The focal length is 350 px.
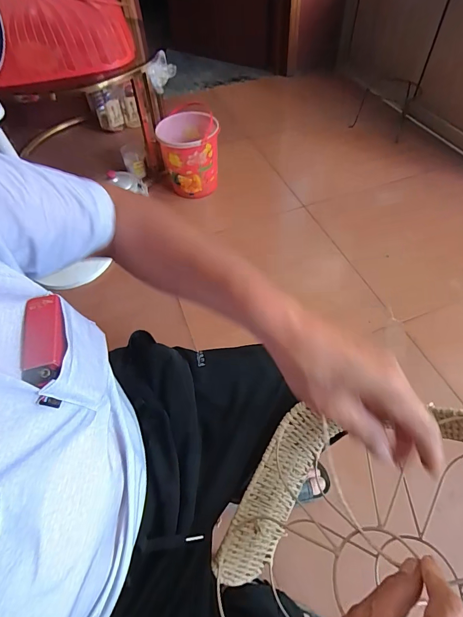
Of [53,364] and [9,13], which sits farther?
[9,13]

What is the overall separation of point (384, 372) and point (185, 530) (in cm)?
28.2

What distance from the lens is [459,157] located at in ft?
4.894

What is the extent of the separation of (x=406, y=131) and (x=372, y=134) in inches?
5.82

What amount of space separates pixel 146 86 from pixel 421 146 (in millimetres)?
1251

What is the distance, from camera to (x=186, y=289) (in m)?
0.362

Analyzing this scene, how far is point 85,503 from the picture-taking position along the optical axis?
0.988 feet

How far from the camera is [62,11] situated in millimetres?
964

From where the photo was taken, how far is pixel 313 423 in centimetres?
46.8

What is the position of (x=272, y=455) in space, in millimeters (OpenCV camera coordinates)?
(52, 183, 451)

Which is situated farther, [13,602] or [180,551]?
[180,551]

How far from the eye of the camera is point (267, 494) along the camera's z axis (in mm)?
462

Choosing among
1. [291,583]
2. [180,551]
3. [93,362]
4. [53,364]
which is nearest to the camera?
[53,364]

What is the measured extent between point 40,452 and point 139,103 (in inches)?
50.93

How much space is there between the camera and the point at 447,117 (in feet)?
4.919

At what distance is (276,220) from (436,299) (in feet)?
2.105

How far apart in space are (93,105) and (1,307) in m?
1.762

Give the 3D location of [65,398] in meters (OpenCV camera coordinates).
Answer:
(-0.128, 0.068, 0.271)

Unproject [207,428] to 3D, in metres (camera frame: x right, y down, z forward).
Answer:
(-0.033, 0.159, 0.476)

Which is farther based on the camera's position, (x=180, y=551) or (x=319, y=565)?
(x=319, y=565)

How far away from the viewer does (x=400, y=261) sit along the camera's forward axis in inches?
47.16

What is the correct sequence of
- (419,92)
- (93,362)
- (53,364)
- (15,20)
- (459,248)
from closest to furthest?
(53,364)
(93,362)
(15,20)
(459,248)
(419,92)

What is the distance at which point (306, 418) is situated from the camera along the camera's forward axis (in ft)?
1.500
